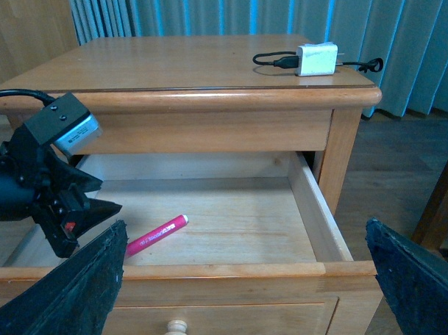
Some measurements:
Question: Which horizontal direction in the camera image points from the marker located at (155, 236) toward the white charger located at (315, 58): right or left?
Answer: Right.

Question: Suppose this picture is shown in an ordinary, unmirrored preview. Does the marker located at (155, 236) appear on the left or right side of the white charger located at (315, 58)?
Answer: Left.

